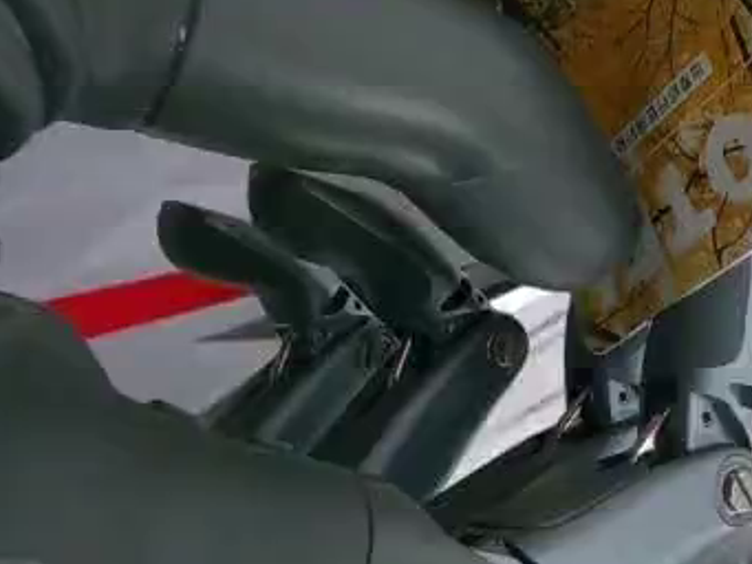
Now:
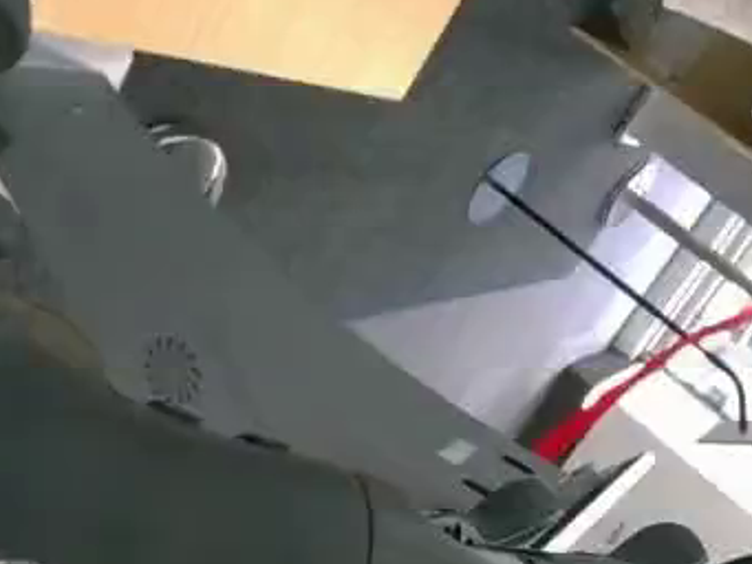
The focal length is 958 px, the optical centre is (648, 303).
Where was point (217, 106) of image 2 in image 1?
out of view
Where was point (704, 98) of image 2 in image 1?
out of view
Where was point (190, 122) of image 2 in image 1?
out of view
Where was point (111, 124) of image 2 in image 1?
out of view
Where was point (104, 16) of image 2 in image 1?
out of view
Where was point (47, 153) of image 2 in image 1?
out of view
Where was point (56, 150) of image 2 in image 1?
out of view
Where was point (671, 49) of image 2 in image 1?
out of view
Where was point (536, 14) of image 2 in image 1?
out of view
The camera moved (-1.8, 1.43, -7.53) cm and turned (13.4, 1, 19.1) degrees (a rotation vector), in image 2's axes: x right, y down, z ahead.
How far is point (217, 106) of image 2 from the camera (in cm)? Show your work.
Match in image 1: out of view, so can't triangulate
Depth by eye ≈ 178.1 cm
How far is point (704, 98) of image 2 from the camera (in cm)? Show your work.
Match in image 1: out of view, so can't triangulate
Depth by eye ≈ 280.0 cm
